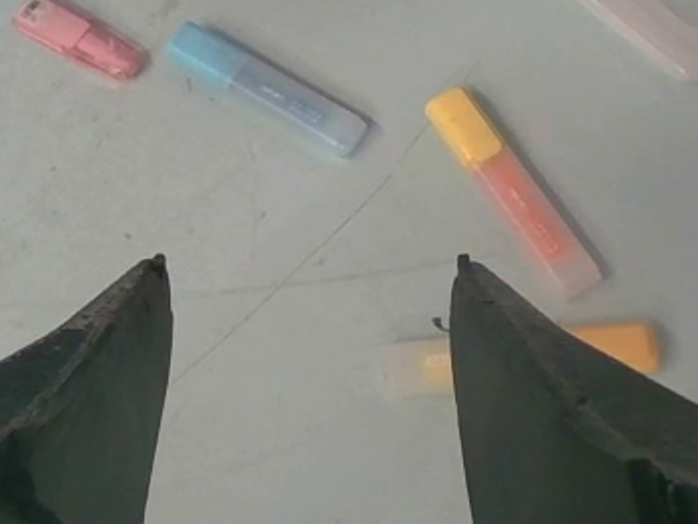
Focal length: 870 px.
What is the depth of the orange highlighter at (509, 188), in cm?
41.0
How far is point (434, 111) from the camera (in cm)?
42.2
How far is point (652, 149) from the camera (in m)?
0.411
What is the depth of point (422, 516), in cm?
36.0
